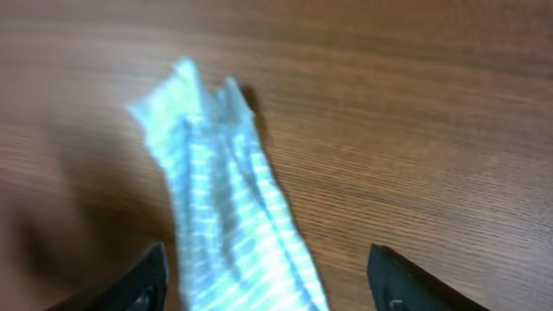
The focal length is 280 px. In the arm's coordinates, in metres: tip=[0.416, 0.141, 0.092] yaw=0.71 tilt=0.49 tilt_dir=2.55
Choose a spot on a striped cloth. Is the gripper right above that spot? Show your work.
Striped cloth: pixel (246, 267)
Spot straight below the gripper: (295, 210)
Error right in the picture ≈ -0.035 m
Error up in the picture ≈ -0.042 m
Picture right, in the arm's axes = (cos(yaw), sin(yaw)) = (cos(0.71), sin(0.71)) = (0.758, 0.652)
Picture up, in the arm's axes = (-sin(yaw), cos(yaw)) = (-0.652, 0.758)
Move = error right × picture right + error up × picture up = -0.035 × (0.758, 0.652) + (-0.042) × (-0.652, 0.758) = (0.001, -0.055) m
Target = tip + move = (0.416, 0.141) + (0.001, -0.055) = (0.417, 0.086) m
Length of the move = √(0.001² + (-0.055)²) = 0.055 m
Lined up (within 0.02 m)? 0.055 ≥ 0.02, so no
